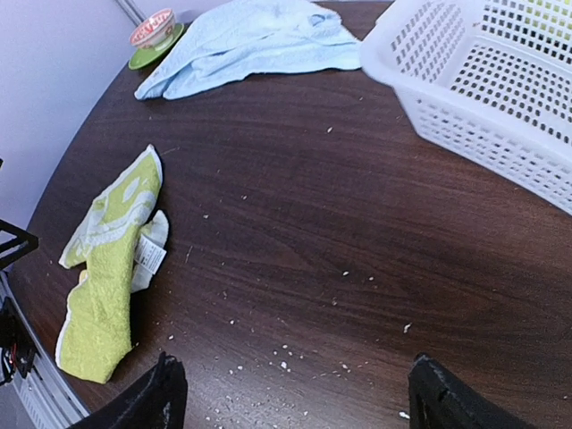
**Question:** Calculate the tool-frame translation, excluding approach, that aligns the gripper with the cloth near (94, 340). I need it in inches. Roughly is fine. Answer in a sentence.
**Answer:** The alignment correction needed for the cloth near (94, 340) in the gripper's own frame is 9 in to the left and 6 in down.

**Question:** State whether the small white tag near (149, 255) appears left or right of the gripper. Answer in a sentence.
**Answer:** The small white tag near (149, 255) lies to the gripper's left.

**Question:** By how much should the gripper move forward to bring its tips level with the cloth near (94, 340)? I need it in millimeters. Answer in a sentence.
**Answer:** The axial distance from the jaws to the cloth near (94, 340) is 122 mm.

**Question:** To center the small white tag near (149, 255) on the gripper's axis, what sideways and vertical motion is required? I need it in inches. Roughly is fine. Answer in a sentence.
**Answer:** To line the gripper up with the small white tag near (149, 255) in its own frame, it should move 6 in to the left and 3 in down.

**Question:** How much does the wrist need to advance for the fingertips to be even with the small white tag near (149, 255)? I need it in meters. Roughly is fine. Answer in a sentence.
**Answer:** Measured along the approach axis, the fingertips are short of the small white tag near (149, 255) by 0.20 m.

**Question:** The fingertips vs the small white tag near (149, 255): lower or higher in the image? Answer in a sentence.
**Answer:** In the image, the fingertips appear lower than the small white tag near (149, 255).

